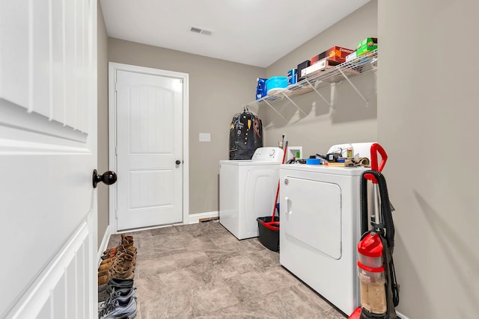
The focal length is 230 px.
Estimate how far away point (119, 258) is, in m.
1.807
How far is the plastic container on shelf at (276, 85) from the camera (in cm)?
297.9
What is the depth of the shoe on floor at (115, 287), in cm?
158.4
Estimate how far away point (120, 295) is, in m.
1.494
